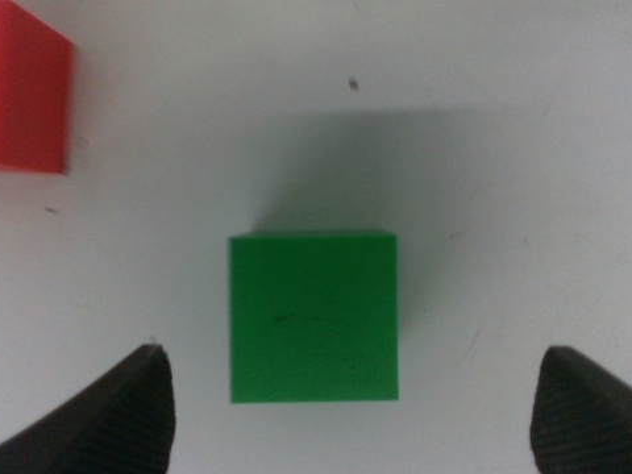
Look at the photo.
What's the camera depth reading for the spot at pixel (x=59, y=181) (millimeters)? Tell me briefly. Looks like 225 mm.
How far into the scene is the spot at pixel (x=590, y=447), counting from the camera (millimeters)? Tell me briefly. Roughly 97 mm.
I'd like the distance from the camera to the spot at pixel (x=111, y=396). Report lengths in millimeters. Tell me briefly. 92 mm, roughly.
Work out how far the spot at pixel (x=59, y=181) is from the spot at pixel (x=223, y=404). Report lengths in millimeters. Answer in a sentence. It's about 105 mm.
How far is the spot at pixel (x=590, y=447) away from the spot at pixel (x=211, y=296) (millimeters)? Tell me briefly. About 157 mm.
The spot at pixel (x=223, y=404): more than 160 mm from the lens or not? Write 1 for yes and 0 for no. 1
